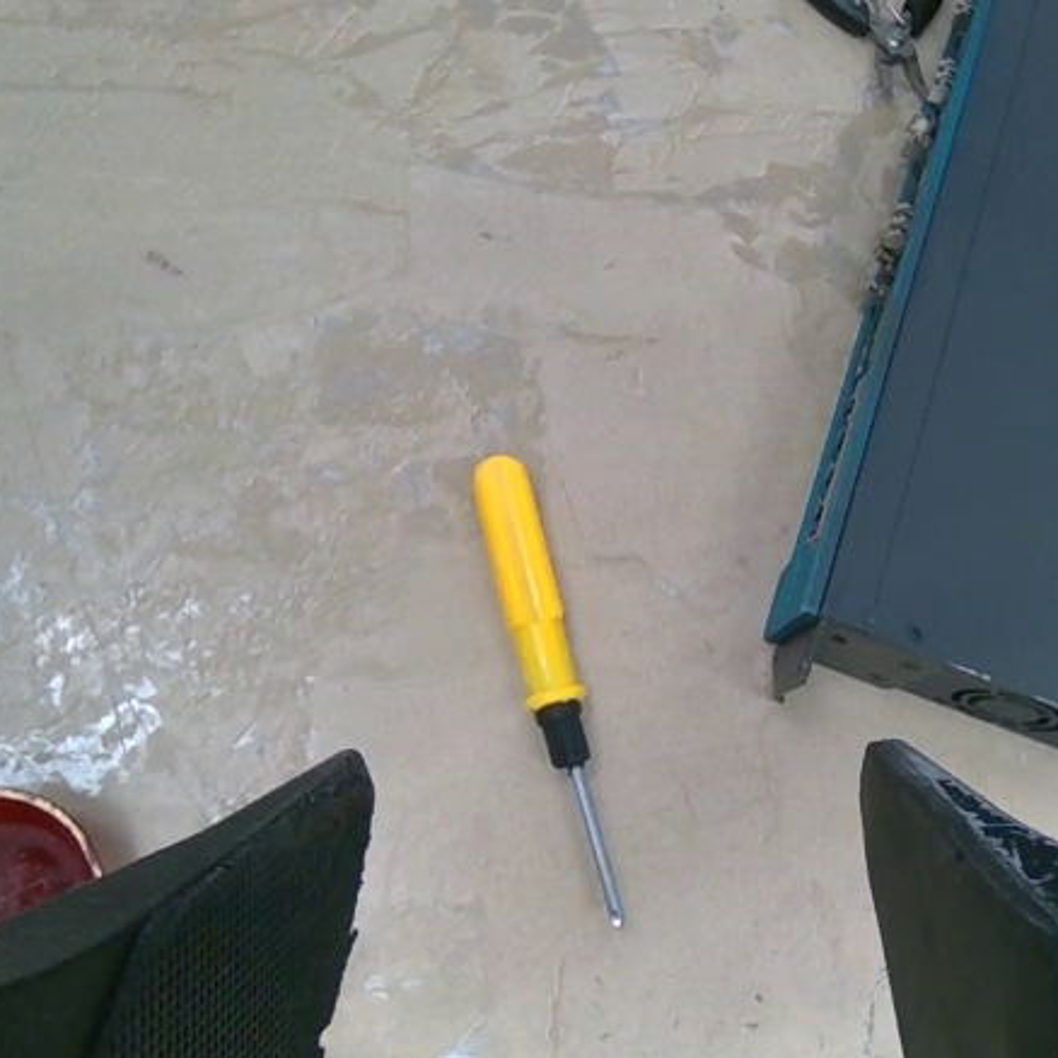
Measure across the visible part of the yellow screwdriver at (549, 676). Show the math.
Physical span ~ 14.6 cm
Endpoints: (493, 458), (614, 926)
Span in pixels = sqrt((614 - 493)**2 + (926 - 458)**2) = 483 px
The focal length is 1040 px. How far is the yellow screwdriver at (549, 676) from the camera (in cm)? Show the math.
Depth = focal length * physical span / span in pixels = 1040 * 14.6 / 483 = 31.4 cm
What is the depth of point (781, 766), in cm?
33.5
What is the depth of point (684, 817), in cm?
32.5
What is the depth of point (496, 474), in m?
0.324
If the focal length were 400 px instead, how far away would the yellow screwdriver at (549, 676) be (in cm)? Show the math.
Depth = focal length * physical span / span in pixels = 400 * 14.6 / 483 = 12.1 cm
